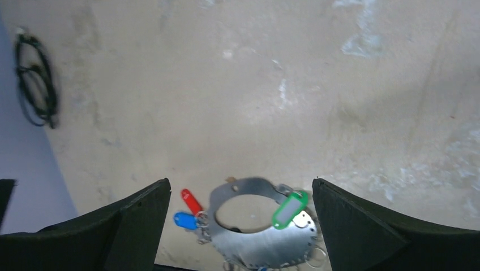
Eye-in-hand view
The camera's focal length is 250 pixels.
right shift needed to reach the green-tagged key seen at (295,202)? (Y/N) Y.
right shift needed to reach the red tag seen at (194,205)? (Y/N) N.
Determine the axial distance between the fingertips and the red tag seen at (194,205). 9.6 cm.
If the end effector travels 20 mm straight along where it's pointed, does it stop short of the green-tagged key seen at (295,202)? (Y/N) Y.
